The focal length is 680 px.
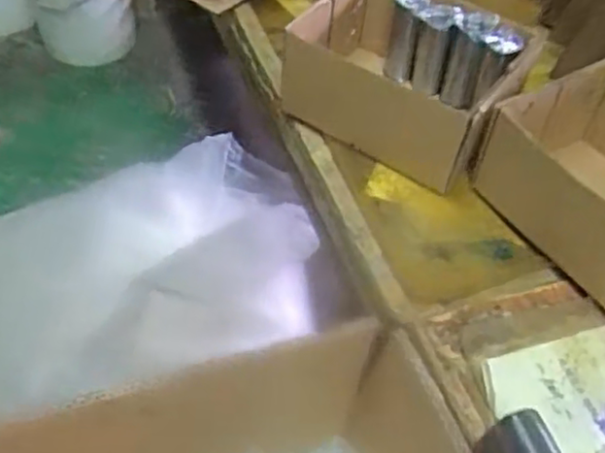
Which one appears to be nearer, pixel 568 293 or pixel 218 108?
pixel 568 293

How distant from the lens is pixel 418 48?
74.1cm

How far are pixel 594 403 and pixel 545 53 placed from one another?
0.415 meters

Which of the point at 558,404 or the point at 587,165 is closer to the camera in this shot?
the point at 558,404

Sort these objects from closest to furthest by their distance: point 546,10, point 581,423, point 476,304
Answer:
point 581,423
point 476,304
point 546,10

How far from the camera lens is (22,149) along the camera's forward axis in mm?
1825

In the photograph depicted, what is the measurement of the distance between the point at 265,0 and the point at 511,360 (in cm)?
52.8

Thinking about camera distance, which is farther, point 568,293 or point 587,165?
point 587,165

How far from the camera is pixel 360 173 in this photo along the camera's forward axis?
2.126 ft

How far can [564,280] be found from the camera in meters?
0.569

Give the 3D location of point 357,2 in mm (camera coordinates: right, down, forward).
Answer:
(58, -236, 723)

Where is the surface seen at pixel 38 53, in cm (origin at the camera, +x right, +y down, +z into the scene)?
(-84.4, -55.2, 216.8)

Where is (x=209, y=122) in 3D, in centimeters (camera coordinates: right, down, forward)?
(-26.0, -28.9, 189.3)

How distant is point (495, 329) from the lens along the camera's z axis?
536 mm

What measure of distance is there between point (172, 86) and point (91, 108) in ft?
0.838

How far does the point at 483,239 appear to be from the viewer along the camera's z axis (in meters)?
0.596

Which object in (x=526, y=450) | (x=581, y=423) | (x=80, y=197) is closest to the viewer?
(x=526, y=450)

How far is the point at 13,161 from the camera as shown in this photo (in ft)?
5.865

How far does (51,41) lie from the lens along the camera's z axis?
6.966 ft

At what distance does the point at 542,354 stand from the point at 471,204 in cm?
16.0

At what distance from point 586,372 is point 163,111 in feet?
5.540

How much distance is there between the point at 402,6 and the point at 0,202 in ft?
4.685

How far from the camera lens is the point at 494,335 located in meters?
0.531
